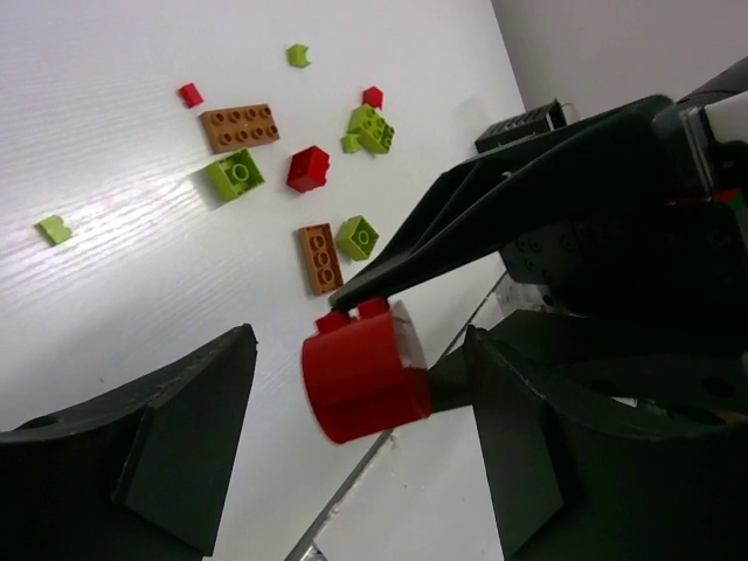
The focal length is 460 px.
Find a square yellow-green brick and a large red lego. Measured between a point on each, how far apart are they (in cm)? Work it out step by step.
Square yellow-green brick: at (53, 228), depth ~ 27.5 cm
Large red lego: at (307, 172), depth ~ 39.6 cm
Gap in the image plane ~ 15.0 cm
Depth gap = 39.6 - 27.5 = 12.1 cm
Total distance = sqrt(gap in the image plane**2 + depth gap**2) = sqrt(15.0**2 + 12.1**2) = 19.3 cm
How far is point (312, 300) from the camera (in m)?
0.42
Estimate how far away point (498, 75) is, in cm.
76.1
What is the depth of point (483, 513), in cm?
58.3
